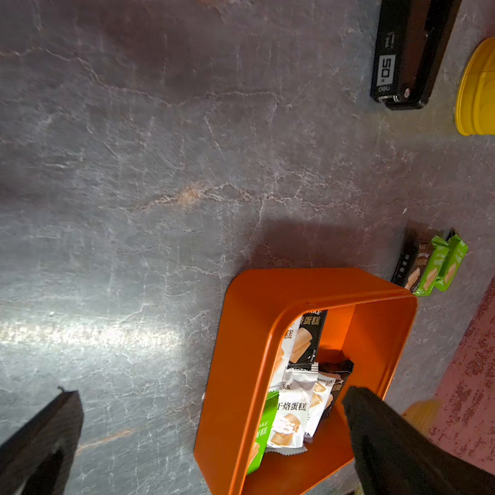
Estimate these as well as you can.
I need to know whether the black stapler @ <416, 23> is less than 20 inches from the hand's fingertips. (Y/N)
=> Y.
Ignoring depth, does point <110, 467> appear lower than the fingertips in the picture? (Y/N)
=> Y.
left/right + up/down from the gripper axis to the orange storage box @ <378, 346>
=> Right by 6.9 inches, down by 5.4 inches.
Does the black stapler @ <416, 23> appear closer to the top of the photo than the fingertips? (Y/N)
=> Y.
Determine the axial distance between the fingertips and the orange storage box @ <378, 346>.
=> 6.2 inches.
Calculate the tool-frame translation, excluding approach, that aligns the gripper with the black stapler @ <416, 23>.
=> Right by 5.7 inches, up by 5.2 inches.
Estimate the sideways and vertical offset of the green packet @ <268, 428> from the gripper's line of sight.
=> Right by 1.8 inches, down by 6.1 inches.
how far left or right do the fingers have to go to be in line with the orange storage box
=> Right by 6.9 inches.
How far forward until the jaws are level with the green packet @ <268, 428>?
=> 3.4 inches.
